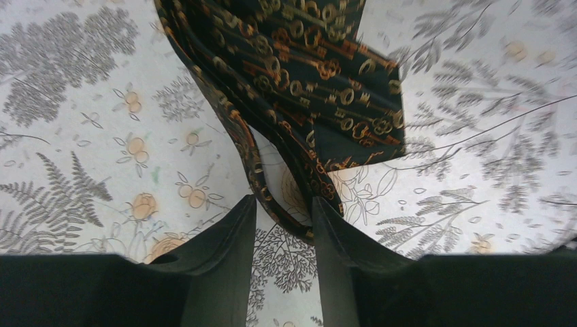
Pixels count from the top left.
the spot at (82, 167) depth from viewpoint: 21.1 cm
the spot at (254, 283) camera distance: 18.7 cm
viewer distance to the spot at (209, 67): 18.9 cm
